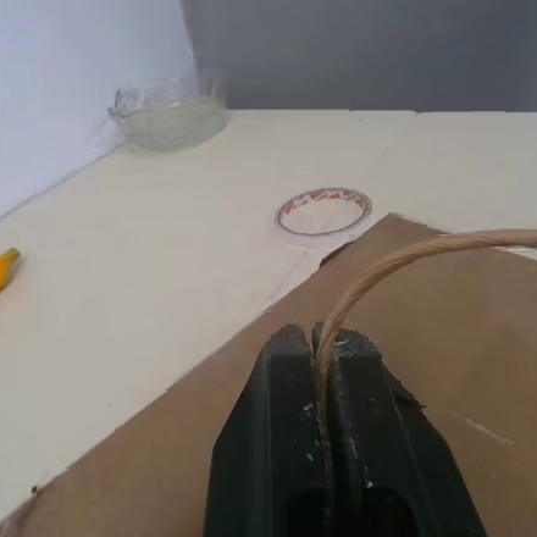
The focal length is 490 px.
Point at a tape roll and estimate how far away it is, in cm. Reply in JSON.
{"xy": [332, 238], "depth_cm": 41.7}
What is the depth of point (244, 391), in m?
0.074
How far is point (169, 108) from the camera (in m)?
0.642
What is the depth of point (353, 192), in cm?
47.1
